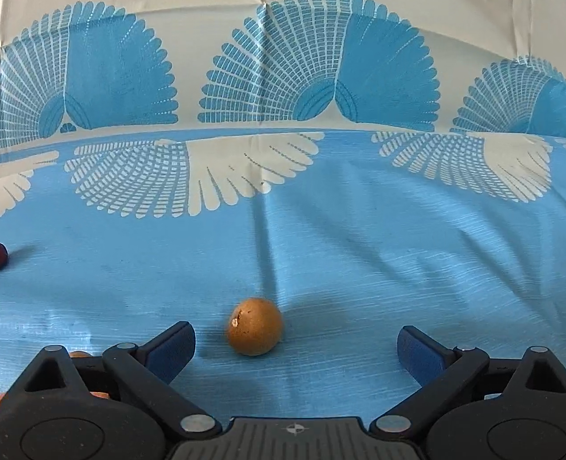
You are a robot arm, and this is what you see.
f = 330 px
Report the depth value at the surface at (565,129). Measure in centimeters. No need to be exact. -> ~36 cm.
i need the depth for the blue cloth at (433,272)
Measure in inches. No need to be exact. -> ~7 in.
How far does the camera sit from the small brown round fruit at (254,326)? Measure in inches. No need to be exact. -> ~6 in.
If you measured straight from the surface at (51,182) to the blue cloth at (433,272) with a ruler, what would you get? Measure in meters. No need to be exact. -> ~0.35 m.
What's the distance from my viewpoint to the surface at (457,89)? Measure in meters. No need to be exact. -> ~0.34 m.
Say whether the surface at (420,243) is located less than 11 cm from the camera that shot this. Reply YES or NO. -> NO.
